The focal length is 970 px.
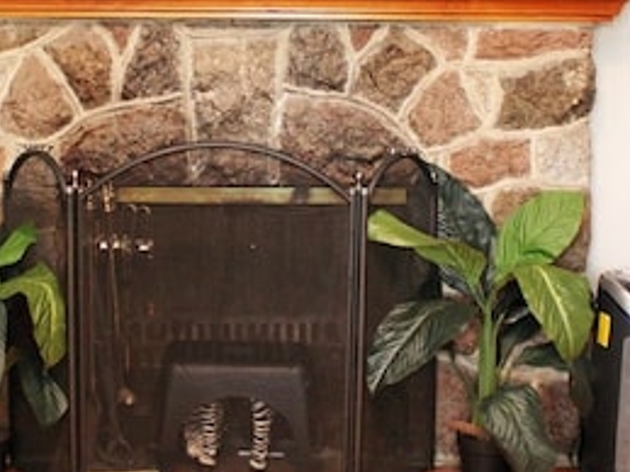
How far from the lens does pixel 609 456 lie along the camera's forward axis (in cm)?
246

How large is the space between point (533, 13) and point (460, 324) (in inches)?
31.1

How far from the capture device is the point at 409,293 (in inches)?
95.0

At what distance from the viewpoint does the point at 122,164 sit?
2.37 meters

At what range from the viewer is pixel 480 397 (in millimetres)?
2406

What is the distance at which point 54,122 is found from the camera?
2.42m

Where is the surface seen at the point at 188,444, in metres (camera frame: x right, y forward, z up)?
(-0.31, 2.41, -0.50)

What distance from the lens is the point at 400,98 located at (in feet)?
8.07

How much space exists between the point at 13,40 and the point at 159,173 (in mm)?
511

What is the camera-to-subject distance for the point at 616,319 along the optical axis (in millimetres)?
2426

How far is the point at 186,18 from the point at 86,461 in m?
1.10

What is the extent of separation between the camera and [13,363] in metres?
2.33

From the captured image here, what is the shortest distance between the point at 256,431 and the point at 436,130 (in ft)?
2.85

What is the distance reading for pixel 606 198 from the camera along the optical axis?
8.68 ft

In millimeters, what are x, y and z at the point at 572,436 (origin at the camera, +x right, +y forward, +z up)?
(656, 2613, -508)

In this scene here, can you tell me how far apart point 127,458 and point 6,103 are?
93 centimetres

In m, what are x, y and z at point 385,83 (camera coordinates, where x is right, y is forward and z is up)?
(0.18, 2.45, 0.39)

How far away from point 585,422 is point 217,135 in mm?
1171
